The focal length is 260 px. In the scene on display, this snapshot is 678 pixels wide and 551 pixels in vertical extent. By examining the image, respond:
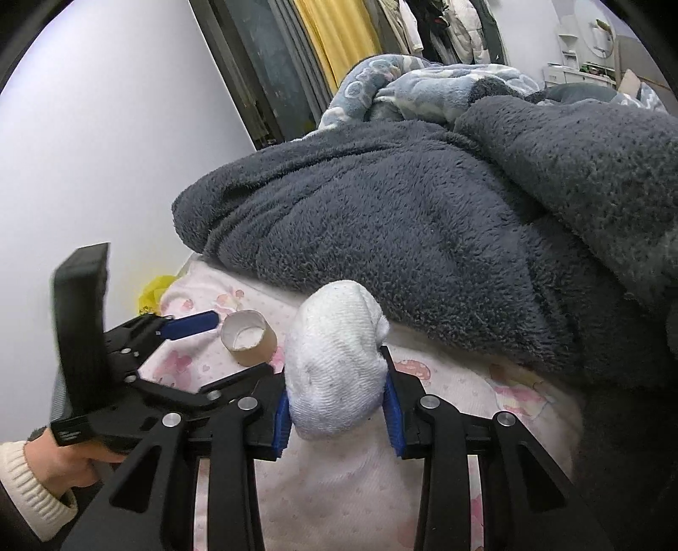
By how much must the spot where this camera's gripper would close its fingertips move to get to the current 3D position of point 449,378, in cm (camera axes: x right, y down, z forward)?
(6.9, 2.1, 1.8)

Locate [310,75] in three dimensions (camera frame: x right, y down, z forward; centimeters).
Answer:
(-19.5, -148.7, 139.0)

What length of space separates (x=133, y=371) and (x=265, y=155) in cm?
30.9

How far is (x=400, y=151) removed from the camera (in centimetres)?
22.7

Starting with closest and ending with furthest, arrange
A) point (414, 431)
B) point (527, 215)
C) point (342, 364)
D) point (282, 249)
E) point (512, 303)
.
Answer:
point (414, 431)
point (342, 364)
point (512, 303)
point (527, 215)
point (282, 249)

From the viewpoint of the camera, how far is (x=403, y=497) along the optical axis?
0.326ft

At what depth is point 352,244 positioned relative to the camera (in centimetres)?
17.5

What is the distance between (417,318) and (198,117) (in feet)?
6.843

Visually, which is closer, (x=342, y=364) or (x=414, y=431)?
(x=414, y=431)

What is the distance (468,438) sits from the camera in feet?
0.201

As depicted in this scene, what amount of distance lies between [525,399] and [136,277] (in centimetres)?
143.9

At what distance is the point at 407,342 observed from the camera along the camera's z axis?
176 millimetres

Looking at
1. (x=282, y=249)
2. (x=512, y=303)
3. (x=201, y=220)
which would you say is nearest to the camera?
(x=512, y=303)

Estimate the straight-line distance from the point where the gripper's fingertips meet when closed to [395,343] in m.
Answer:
0.063

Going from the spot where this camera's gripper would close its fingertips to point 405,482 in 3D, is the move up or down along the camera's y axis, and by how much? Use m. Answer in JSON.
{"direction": "down", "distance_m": 0.066}

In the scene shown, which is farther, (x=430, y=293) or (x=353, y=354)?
(x=430, y=293)

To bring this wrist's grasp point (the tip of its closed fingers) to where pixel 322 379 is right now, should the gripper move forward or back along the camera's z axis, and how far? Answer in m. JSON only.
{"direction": "back", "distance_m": 0.045}

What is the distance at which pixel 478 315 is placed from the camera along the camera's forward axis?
127 millimetres

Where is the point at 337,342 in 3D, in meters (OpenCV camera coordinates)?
(0.000, 0.020, 0.089)

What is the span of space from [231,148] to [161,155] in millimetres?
775

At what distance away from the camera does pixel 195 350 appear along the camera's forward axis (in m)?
0.228

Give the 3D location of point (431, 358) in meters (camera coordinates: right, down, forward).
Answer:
(0.061, 0.048, 0.160)

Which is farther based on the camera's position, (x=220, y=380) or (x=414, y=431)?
(x=220, y=380)

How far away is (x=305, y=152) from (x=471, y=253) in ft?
0.902

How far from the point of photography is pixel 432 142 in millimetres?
223

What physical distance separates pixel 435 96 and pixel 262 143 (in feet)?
7.645

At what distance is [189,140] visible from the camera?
1.361 meters
